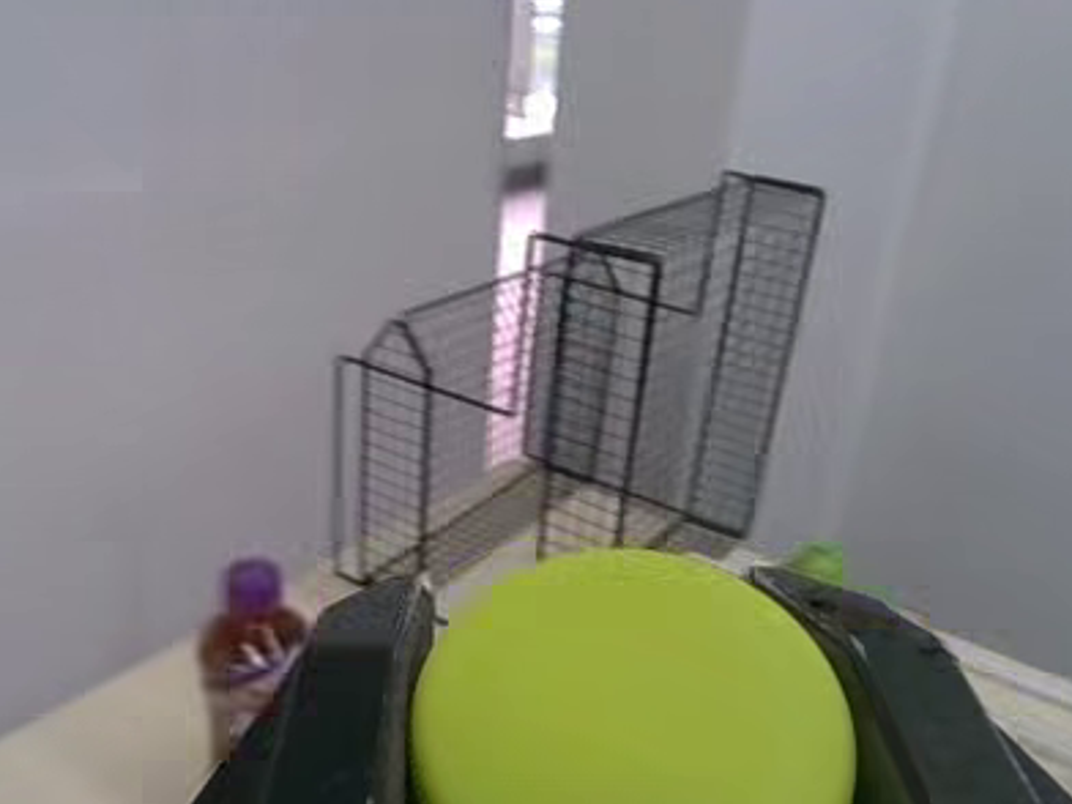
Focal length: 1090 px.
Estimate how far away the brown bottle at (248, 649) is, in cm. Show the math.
Real size ≈ 9.7 cm
Edges: (211, 743), (278, 573)
Apparent size = sqrt((278 - 211)^2 + (743 - 573)^2) = 183 px
Distance = focal length * real size / apparent size = 1090 * 9.7 / 183 = 57.8 cm
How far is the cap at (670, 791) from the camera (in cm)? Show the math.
Real size ≈ 2.8 cm
Edges: (417, 791), (851, 791)
Apparent size = 851 - 417 = 434 px
Distance = focal length * real size / apparent size = 1090 * 2.8 / 434 = 7.0 cm
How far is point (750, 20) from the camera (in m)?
0.922
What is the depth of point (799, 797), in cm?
6.9
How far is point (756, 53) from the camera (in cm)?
94.5
